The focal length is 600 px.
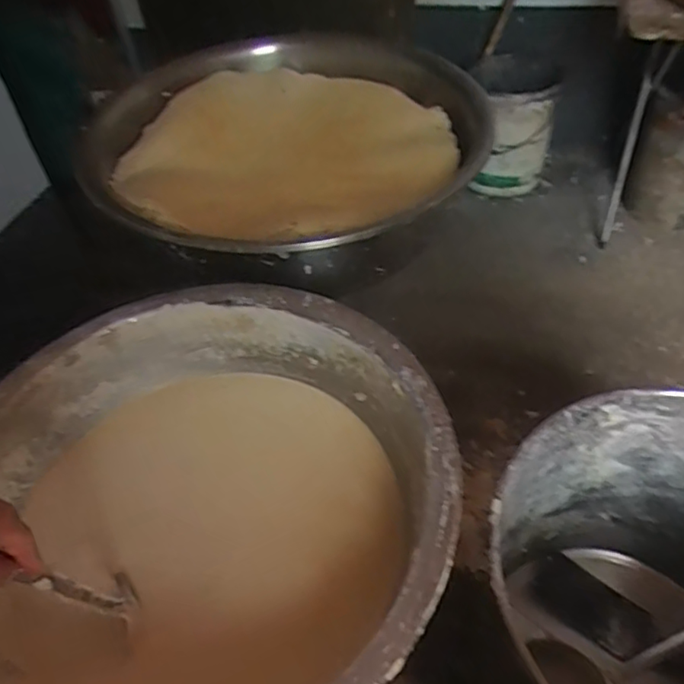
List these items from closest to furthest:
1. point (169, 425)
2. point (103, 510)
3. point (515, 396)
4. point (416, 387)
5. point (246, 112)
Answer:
point (416, 387)
point (103, 510)
point (169, 425)
point (246, 112)
point (515, 396)

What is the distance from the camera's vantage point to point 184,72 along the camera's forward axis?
104.0 centimetres

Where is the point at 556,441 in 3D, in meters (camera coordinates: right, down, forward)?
(0.308, 0.143, 0.868)

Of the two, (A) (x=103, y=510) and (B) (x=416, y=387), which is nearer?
(B) (x=416, y=387)

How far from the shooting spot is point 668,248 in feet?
5.774

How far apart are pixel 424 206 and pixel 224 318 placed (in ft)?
1.025

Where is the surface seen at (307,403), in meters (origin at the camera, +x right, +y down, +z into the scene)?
(-0.047, 0.083, 0.816)

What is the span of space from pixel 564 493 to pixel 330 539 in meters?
0.511

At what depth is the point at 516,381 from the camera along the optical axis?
58.14 inches

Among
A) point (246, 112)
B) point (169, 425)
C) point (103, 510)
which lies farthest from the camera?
point (246, 112)

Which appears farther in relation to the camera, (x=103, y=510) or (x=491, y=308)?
(x=491, y=308)

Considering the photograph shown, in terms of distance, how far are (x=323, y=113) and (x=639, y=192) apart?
1161 millimetres

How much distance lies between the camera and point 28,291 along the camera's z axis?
110.2 cm

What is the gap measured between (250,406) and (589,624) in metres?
0.770

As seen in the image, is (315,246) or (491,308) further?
(491,308)

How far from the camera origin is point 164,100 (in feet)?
3.463

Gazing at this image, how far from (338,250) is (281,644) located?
48.5cm

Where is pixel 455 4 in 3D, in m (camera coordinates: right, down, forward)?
(0.341, -1.019, 1.823)

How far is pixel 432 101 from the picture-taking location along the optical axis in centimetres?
102.9

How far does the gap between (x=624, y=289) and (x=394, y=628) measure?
1477 mm

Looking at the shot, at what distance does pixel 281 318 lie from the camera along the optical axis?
0.786 m

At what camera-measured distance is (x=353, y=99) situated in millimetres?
1036

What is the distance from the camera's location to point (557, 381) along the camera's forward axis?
4.836ft
